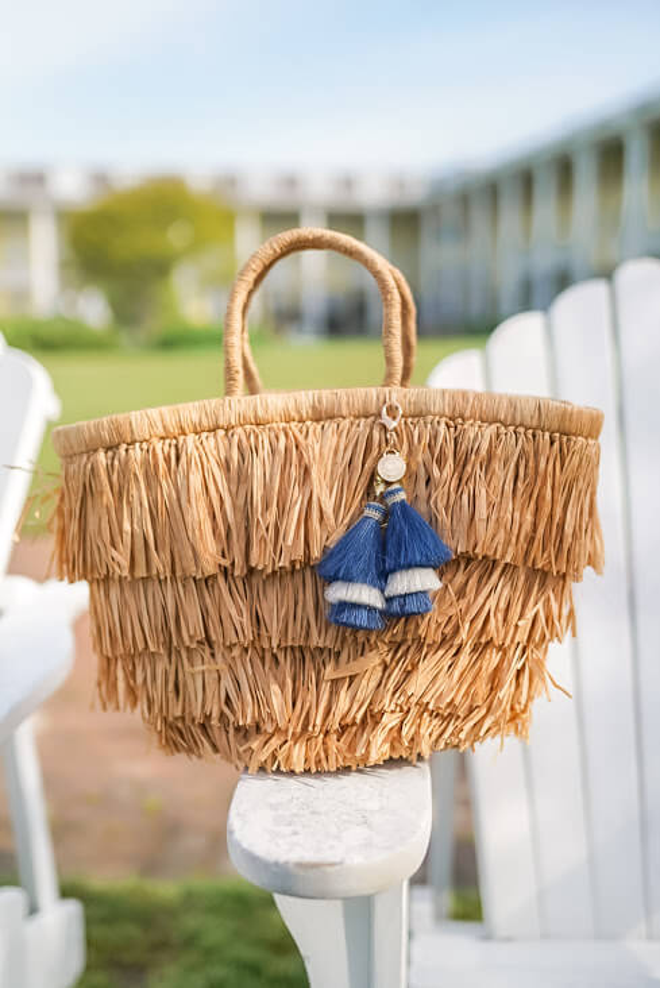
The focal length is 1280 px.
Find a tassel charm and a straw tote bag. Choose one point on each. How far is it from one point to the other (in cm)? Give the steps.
Tassel charm: at (389, 564), depth: about 95.4 cm
Straw tote bag: at (293, 505), depth: about 97.4 cm
Gap across the image: about 8.4 cm
Depth gap = 97.4 - 95.4 = 2.0 cm
Total distance = sqrt(gap across the image^2 + depth gap^2) = sqrt(8.4^2 + 2.0^2) = 8.6 cm
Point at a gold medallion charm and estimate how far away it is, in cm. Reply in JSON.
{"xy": [392, 452], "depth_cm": 97.3}
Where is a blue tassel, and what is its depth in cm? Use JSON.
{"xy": [409, 554], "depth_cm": 94.9}
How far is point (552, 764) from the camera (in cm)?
143.4
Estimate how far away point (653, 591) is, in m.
1.43
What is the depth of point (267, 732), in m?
1.01
